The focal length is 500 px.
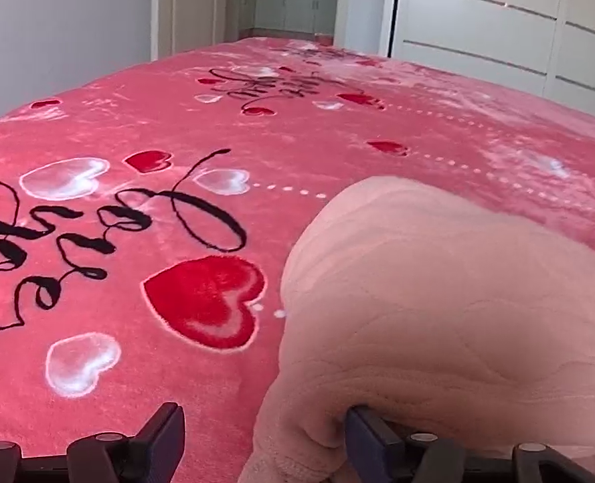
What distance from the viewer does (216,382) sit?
0.698 feet

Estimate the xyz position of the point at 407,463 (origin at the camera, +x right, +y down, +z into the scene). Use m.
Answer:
(0.024, 0.045, 0.095)

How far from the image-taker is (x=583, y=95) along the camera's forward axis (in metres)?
2.100

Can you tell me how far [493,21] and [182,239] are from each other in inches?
89.53

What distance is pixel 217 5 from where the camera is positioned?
2605mm

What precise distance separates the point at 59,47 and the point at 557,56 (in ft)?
7.120

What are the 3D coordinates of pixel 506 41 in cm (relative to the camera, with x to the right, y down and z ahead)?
(99.1, -97.2, 209.3)

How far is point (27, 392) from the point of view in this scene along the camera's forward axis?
18.8 centimetres

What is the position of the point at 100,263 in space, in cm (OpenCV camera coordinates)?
(-11.7, 1.2, 28.2)

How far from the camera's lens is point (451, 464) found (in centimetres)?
8.5

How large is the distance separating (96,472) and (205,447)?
0.360 ft

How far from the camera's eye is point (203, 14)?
8.172 feet

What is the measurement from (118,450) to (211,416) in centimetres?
10.7

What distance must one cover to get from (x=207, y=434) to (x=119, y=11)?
7.010 feet

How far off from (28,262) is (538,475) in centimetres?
29.2

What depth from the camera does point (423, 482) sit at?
7.9cm

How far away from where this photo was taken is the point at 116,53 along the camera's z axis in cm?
194.2

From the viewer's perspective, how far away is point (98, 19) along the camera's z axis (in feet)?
5.832
